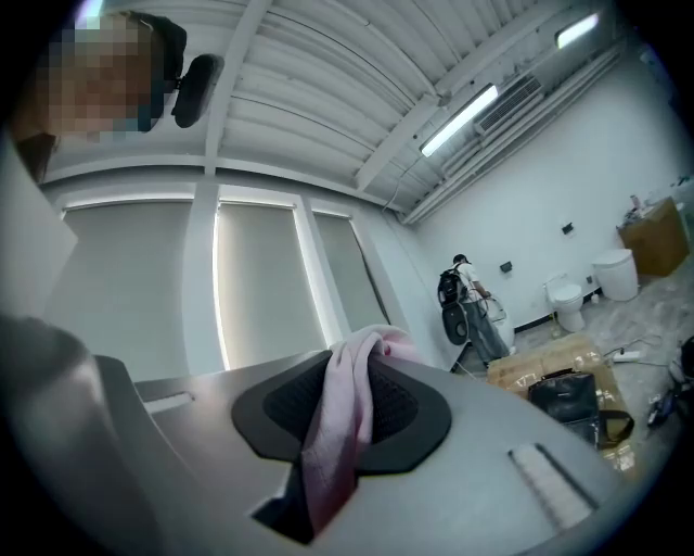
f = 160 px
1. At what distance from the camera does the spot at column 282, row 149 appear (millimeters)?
~1288 millimeters
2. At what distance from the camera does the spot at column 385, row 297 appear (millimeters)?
~1818 millimeters
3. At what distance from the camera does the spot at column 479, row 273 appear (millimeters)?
~2119 millimeters
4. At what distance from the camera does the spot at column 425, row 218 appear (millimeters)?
~2764 millimeters
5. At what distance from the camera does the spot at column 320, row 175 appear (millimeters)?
~1601 millimeters
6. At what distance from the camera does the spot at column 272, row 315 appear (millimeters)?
~1121 millimeters
